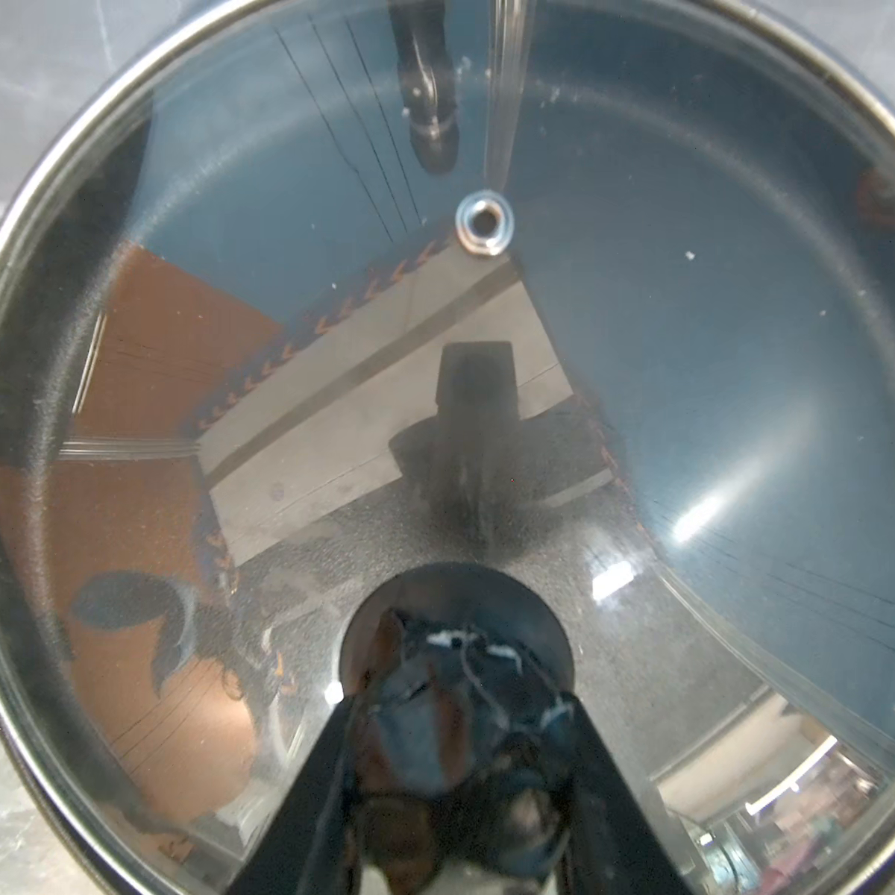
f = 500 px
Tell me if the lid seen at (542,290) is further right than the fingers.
yes

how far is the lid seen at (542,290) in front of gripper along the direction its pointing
about 2.3 inches

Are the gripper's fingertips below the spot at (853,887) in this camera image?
no

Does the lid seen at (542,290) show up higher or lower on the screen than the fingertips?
higher

